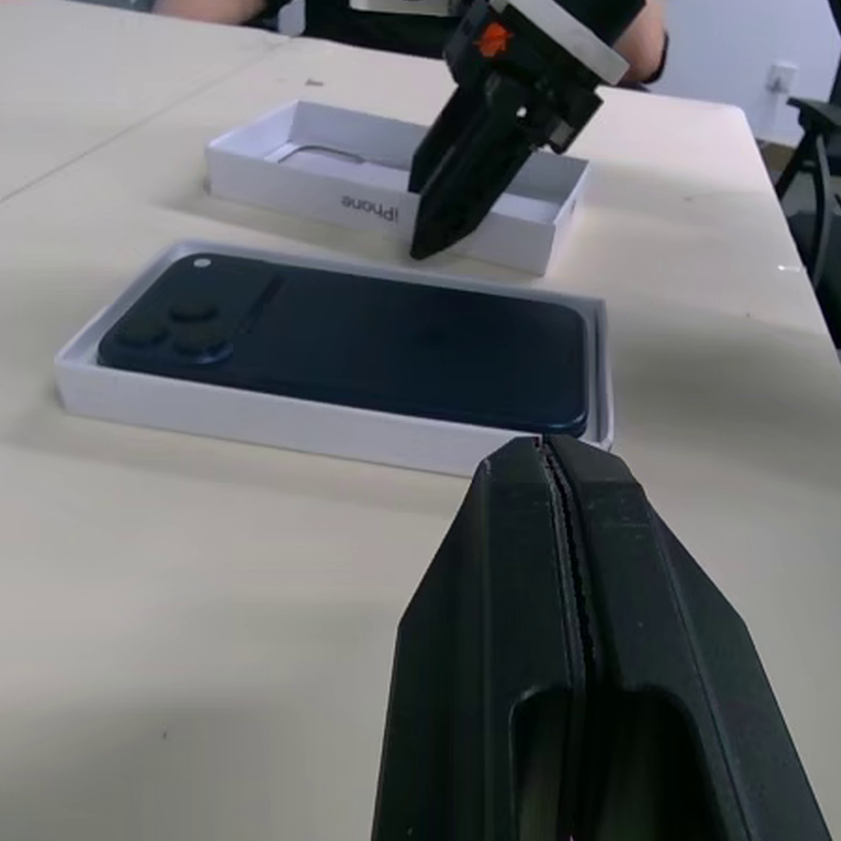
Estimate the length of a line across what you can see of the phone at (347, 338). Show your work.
Real size ≈ 15.2 cm
Endpoints: (133, 306), (589, 375)
Size in the image = √((589 − 133)² + (375 − 306)²) = 461 px
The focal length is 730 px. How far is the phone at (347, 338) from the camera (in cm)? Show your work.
Distance from the camera = focal length × real size / size in the image = 730 × 15.2 / 461 = 24.1 cm
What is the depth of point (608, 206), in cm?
40.9
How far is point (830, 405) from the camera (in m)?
0.280
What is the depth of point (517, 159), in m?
0.294
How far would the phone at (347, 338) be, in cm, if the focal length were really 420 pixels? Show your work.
Distance from the camera = focal length × real size / size in the image = 420 × 15.2 / 461 = 13.8 cm
